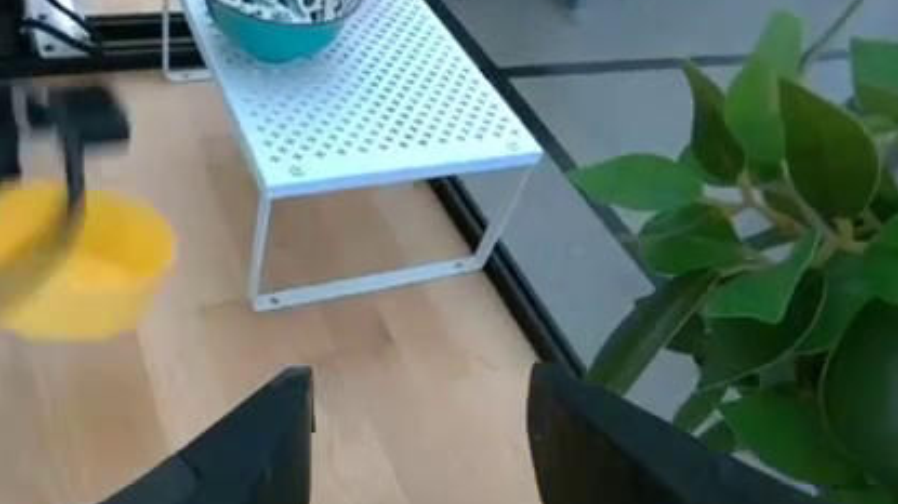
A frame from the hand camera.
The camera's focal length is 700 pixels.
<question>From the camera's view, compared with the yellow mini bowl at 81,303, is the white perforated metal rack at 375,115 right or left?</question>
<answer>right</answer>
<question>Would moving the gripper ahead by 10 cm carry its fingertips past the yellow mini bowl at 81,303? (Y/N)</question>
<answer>N</answer>
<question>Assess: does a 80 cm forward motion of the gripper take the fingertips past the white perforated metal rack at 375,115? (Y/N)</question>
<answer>Y</answer>
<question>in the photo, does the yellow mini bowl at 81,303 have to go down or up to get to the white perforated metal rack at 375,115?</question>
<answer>up</answer>
